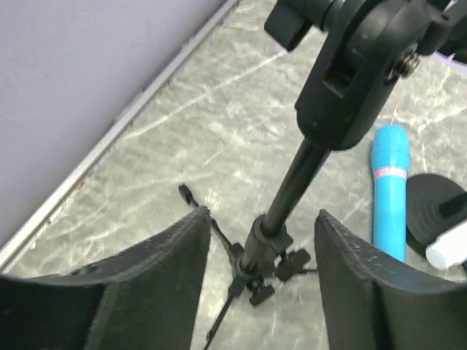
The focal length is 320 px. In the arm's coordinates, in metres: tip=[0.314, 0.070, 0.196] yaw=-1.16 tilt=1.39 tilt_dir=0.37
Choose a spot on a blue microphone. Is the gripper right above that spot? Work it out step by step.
Blue microphone: at (390, 189)
Spot straight below the gripper: (231, 282)
Offset right in the picture ≈ 0.164 m
Offset up in the picture ≈ 0.099 m
Picture right, in the arm's axes = (cos(yaw), sin(yaw)) = (cos(-1.16), sin(-1.16)) = (0.399, -0.917)
Picture up, in the arm's axes = (-sin(yaw), cos(yaw)) = (0.917, 0.399)
Move = offset right · picture right + offset up · picture up = 0.164 · (0.399, -0.917) + 0.099 · (0.917, 0.399) = (0.156, -0.111) m
New position = tip + move = (0.314, 0.070) + (0.156, -0.111) = (0.470, -0.041) m
Length of the move = √(0.156² + (-0.111)²) = 0.191 m
Lined up (within 0.02 m)? 0.191 ≥ 0.02, so no
